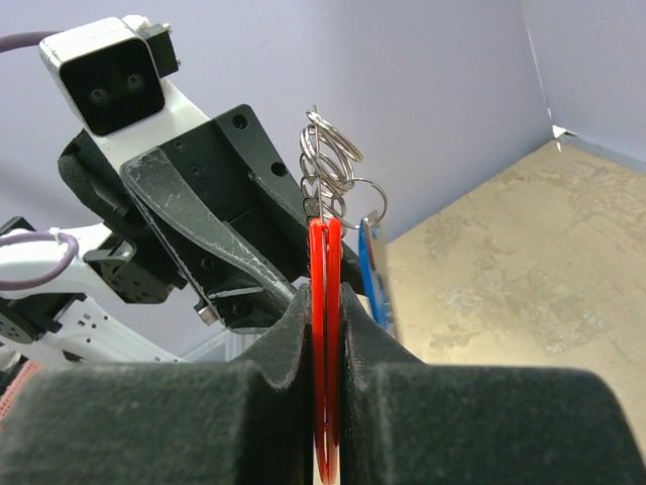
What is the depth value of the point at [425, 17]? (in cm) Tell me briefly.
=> Relative to the camera, the point at [425, 17] sits at a depth of 66.5 centimeters.
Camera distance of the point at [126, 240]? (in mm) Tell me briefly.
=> The z-distance from the camera to the point at [126, 240] is 299 millimeters.
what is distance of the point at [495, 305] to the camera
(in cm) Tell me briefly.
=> Along the camera's viewing axis, the point at [495, 305] is 57.6 centimeters out.
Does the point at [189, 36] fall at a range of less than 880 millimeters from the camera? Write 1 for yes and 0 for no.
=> 1
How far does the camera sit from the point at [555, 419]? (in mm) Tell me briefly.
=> The distance between the lens and the point at [555, 419] is 31 millimeters.
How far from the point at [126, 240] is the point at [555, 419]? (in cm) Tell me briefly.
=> distance from the point at [555, 419] to the point at [126, 240] is roughly 31.9 centimeters
